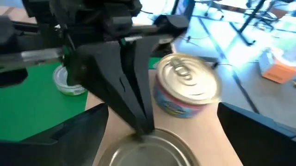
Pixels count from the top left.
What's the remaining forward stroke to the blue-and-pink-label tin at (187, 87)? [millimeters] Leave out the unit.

73

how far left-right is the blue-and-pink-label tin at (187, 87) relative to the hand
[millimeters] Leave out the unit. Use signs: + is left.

-34

